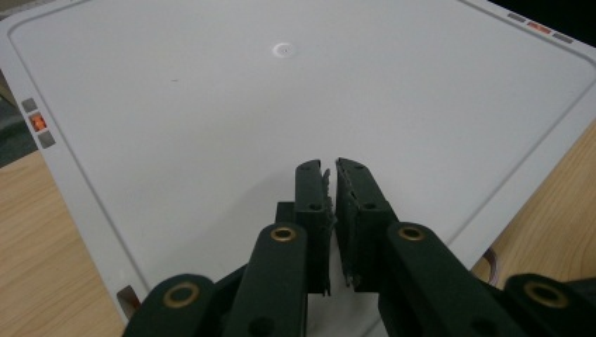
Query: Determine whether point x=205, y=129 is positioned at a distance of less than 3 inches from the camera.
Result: no
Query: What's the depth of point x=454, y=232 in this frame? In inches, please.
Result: 4.2 inches
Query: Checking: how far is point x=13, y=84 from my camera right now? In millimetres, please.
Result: 146 millimetres
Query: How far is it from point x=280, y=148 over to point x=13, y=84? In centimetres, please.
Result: 13.4 centimetres
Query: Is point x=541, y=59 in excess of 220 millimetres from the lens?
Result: no
